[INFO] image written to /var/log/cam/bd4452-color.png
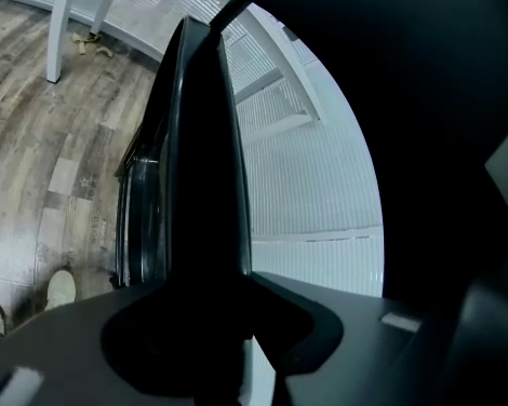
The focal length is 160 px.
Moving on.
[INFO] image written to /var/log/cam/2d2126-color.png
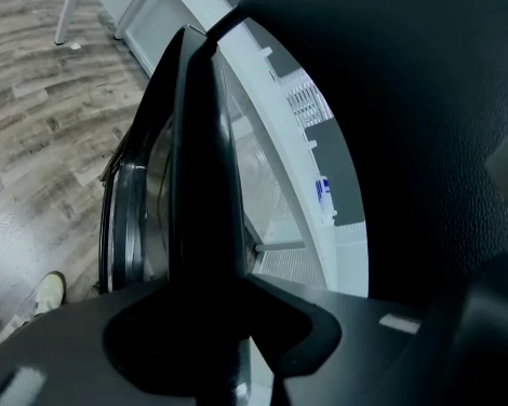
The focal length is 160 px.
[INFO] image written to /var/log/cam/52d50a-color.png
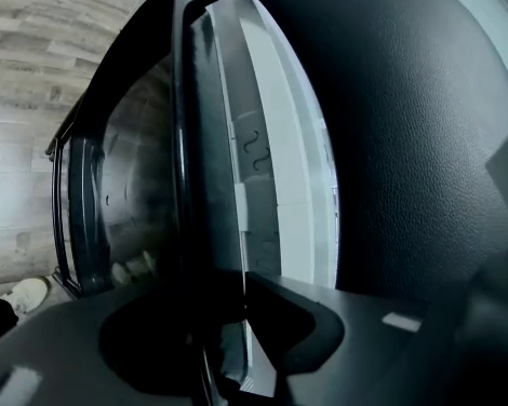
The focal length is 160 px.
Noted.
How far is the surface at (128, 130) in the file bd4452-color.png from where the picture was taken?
~61.2 centimeters
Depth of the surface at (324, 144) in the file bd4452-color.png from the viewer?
~84.5 centimeters
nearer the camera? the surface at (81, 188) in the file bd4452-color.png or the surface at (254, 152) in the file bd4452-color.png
the surface at (81, 188) in the file bd4452-color.png
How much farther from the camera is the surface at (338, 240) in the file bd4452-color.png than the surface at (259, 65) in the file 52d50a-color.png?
61.8 centimeters
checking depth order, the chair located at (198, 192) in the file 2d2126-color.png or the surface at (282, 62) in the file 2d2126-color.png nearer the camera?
the chair located at (198, 192) in the file 2d2126-color.png
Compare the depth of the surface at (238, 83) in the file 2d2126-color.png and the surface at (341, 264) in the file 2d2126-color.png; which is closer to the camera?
the surface at (238, 83) in the file 2d2126-color.png
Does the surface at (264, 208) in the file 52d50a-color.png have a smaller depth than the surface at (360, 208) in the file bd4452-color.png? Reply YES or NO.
YES
